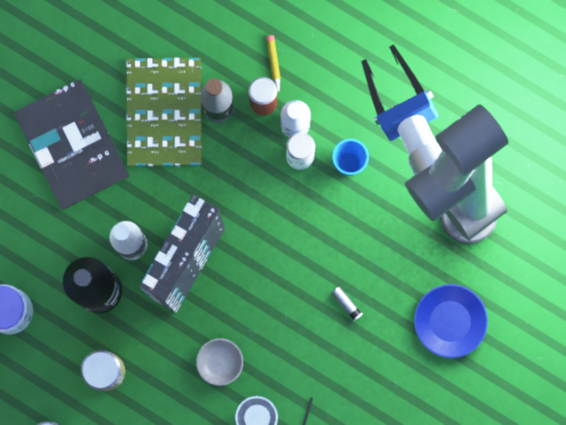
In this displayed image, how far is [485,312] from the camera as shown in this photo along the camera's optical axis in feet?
11.648

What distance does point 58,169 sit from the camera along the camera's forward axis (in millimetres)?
3593

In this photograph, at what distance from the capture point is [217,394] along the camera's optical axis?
3554mm

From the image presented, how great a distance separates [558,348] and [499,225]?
263 millimetres

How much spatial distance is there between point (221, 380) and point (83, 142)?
0.534 meters

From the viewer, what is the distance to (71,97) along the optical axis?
11.844 feet

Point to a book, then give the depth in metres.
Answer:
(164, 112), 3.604 metres

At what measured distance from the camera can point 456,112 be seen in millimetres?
3618

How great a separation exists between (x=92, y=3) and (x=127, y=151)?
1.010 feet

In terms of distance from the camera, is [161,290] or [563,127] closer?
[161,290]

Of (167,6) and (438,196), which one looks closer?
(438,196)

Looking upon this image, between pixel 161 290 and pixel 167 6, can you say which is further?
pixel 167 6

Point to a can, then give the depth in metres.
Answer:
[300, 150], 3.474 metres

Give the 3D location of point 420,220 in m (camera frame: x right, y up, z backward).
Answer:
(0.268, -0.015, -3.593)

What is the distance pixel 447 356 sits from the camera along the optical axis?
3.541 m

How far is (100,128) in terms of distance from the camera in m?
3.603

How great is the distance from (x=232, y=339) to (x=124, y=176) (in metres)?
0.380

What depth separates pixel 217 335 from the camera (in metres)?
3.567

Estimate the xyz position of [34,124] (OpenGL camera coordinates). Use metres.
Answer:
(-0.484, 0.172, -3.604)
